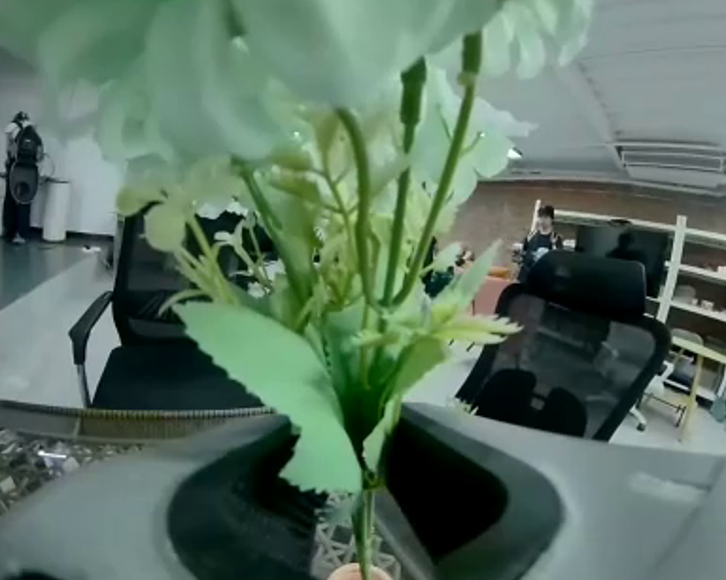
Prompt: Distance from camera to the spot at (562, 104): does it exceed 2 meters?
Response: Yes.

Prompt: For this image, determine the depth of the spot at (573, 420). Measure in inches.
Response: Approx. 24.0 inches.

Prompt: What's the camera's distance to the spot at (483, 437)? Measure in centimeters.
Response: Approx. 7.1 centimeters.

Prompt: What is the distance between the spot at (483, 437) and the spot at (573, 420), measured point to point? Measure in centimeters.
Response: Approx. 79.4 centimeters.

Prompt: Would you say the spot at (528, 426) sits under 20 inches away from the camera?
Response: No.

